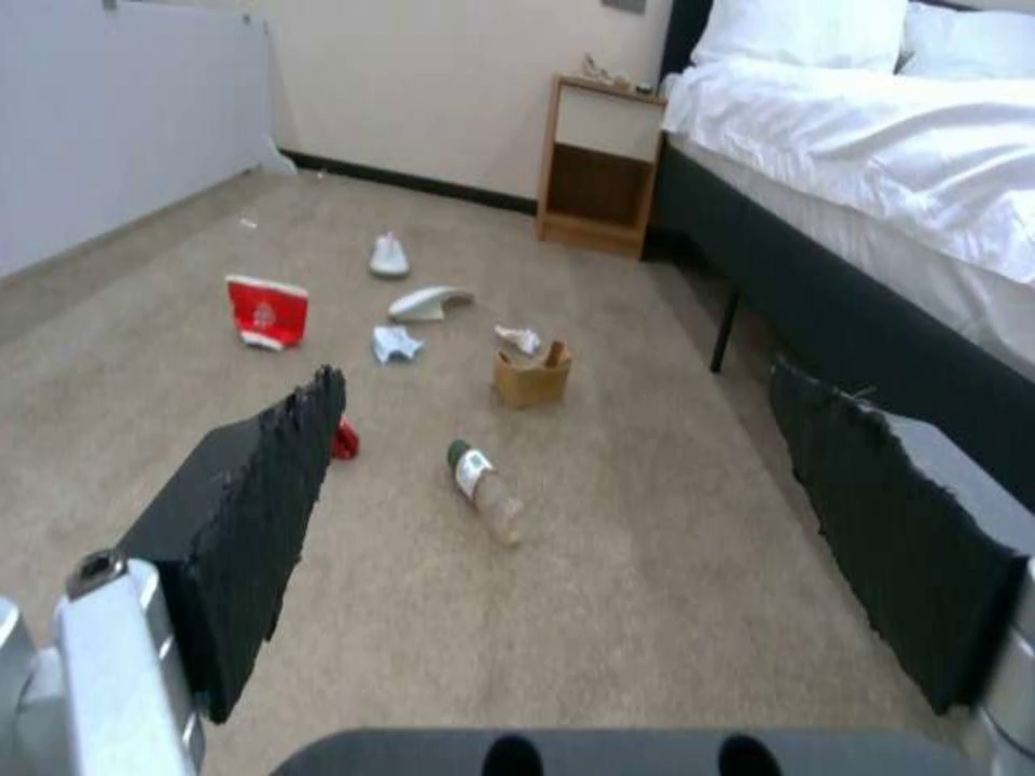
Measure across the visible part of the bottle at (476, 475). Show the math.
True size ≈ 16.0 cm
Edges: (453, 443), (516, 531)
Size in pixels = √((516 − 453)² + (531 − 443)²) = 108 px
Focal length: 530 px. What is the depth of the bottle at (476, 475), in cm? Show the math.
Distance from the camera = focal length × true size ÷ size in pixels = 530 × 16.0 ÷ 108 = 78.5 cm
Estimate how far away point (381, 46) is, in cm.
207.9
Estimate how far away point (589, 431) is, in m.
1.049
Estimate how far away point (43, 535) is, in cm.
64.5
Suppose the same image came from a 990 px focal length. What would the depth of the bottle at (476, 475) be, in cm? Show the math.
Distance from the camera = focal length × true size ÷ size in pixels = 990 × 16.0 ÷ 108 = 146.7 cm
